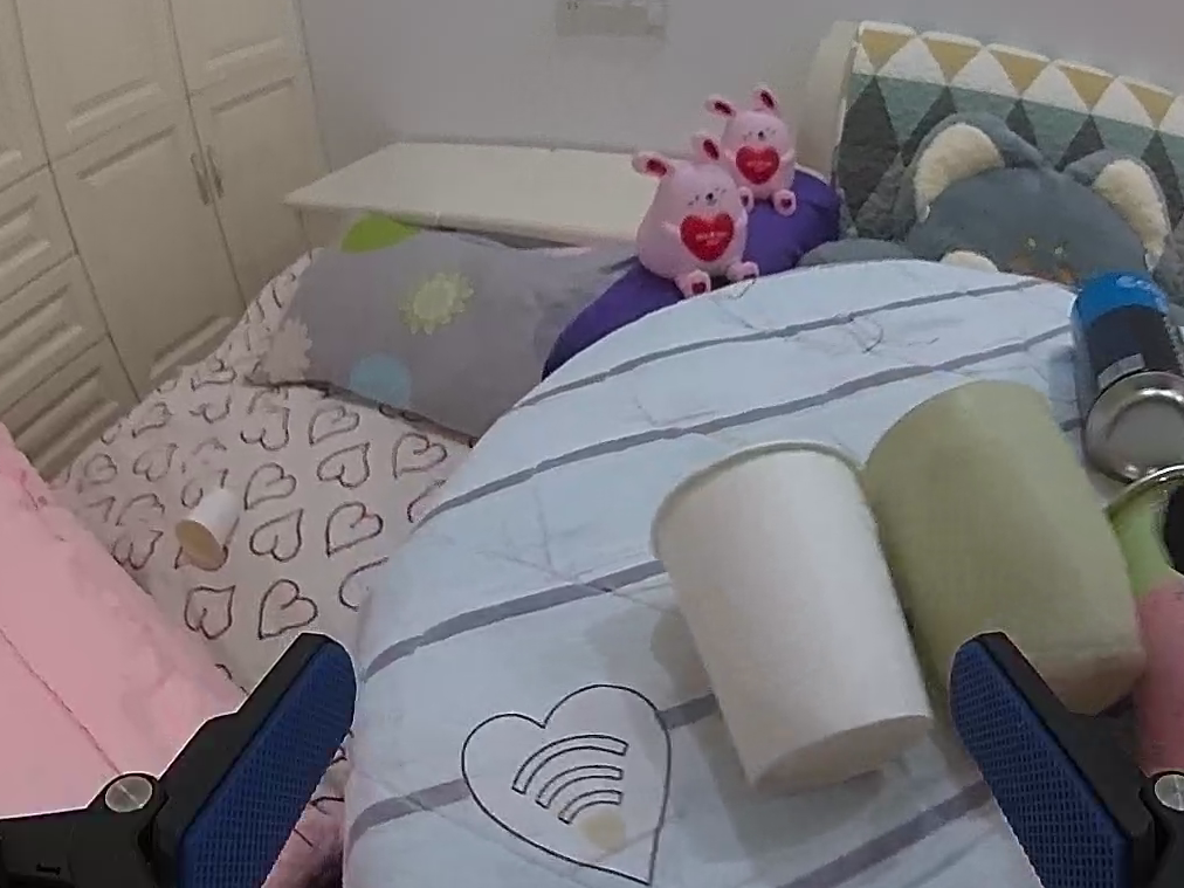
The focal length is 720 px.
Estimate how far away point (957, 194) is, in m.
0.848
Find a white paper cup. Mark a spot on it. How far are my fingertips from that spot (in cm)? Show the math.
Where the fingertips would meet: at (646, 619), depth ≈ 13.1 cm
White paper cup: at (770, 557), depth ≈ 19.5 cm
Forward = object depth - fingertip depth = 19.5 - 13.1 = 6.4 cm
Right of the fingertips ≈ 3.4 cm
Down from the fingertips ≈ 0.0 cm
Distance = sqrt(forward^2 + right^2 + down^2) = sqrt(6.4^2 + 3.4^2 + 0.0^2) = 7.2 cm
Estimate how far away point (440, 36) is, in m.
1.420
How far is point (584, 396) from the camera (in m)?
0.351
